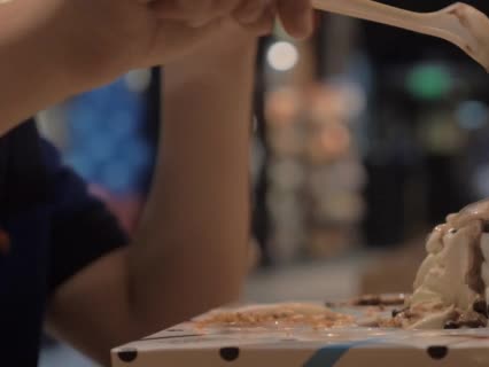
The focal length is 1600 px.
<question>Order the ice cream dessert at [486, 264] and the blue sleeve at [76, 223] by distance to the camera: which is closest?</question>
<answer>The ice cream dessert is the nearer one.</answer>
<question>Which is at less depth: the spot at [192, 192] or the spot at [479, 270]?</question>
<answer>I'd say the spot at [479, 270].</answer>
<question>how far is the blue sleeve at [76, 223] from the ice cream dessert at [486, 264] in real life
Give it in cm. Roughly is fine.</question>
<answer>It comes to 51 centimetres.</answer>
<question>i need the depth for the spot at [147, 274]
Give it in cm. Roughly is fine.</question>
<answer>136 centimetres.</answer>
